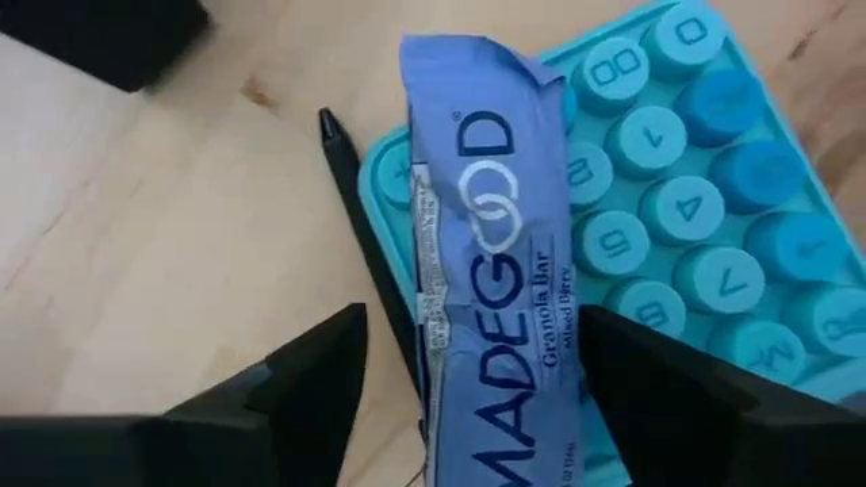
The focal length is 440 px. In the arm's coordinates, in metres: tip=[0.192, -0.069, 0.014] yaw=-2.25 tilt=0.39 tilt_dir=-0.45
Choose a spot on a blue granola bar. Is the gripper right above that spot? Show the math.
Blue granola bar: pixel (494, 232)
Spot straight below the gripper: (477, 324)
Error right in the image ≈ 0.004 m
Error up in the image ≈ 0.022 m
Image right, in the arm's axes = (cos(yaw), sin(yaw)) = (cos(-2.25), sin(-2.25)) = (-0.628, -0.778)
Image up, in the arm's axes = (-sin(yaw), cos(yaw)) = (0.778, -0.628)
Move = error right × image right + error up × image up = 0.004 × (-0.628, -0.778) + 0.022 × (0.778, -0.628) = (0.015, -0.017) m
New position = tip + move = (0.192, -0.069) + (0.015, -0.017) = (0.207, -0.086) m
Distance to move = √(0.015² + (-0.017)²) = 0.023 m
Lined up (within 0.02 m)? 0.023 ≥ 0.02, so no
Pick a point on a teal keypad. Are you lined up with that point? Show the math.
Teal keypad: pixel (690, 203)
Spot straight below the gripper: (477, 324)
Error right in the image ≈ 0.052 m
Error up in the image ≈ 0.031 m
Image right, in the arm's axes = (cos(yaw), sin(yaw)) = (cos(-2.25), sin(-2.25)) = (-0.628, -0.778)
Image up, in the arm's axes = (-sin(yaw), cos(yaw)) = (0.778, -0.628)
Move = error right × image right + error up × image up = 0.052 × (-0.628, -0.778) + 0.031 × (0.778, -0.628) = (-0.009, -0.060) m
New position = tip + move = (0.192, -0.069) + (-0.009, -0.060) = (0.183, -0.129) m
Distance to move = √((-0.009)² + (-0.060)²) = 0.061 m
Lined up (within 0.02 m)? 0.061 ≥ 0.02, so no
